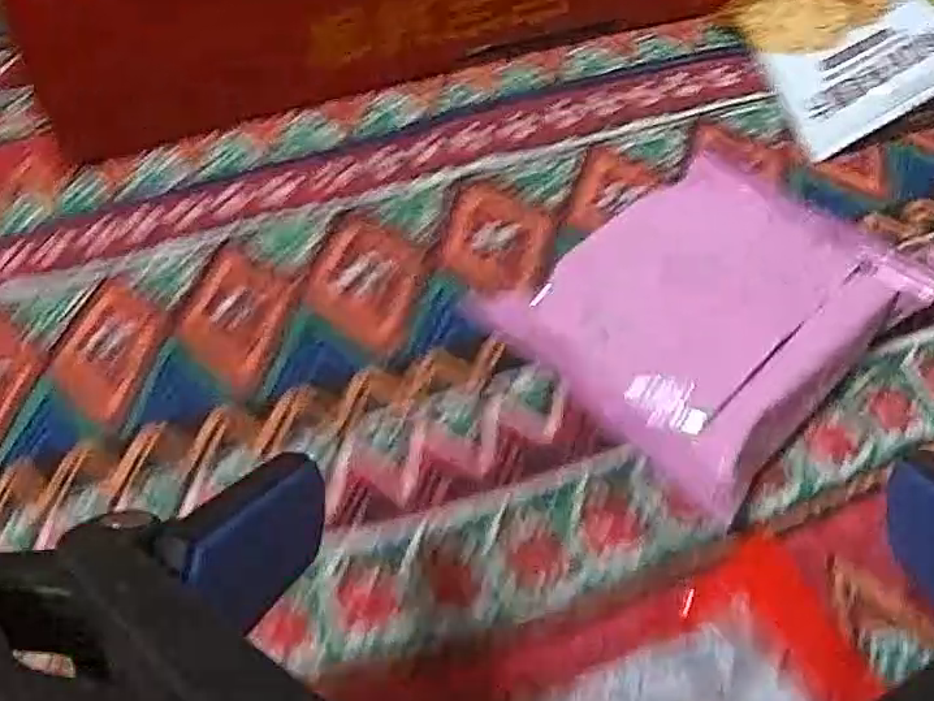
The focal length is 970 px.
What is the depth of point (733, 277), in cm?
21.9
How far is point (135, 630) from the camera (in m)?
0.073
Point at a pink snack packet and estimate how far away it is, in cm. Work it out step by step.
Pixel: (707, 319)
Edges: (621, 213), (820, 403)
Apparent size = sqrt((820 - 621)^2 + (403 - 213)^2) = 275 px
True size ≈ 6.4 cm
Distance = focal length * true size / apparent size = 970 * 6.4 / 275 = 22.6 cm
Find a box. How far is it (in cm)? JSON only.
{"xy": [280, 7], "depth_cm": 26.5}
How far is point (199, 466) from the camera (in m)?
0.199
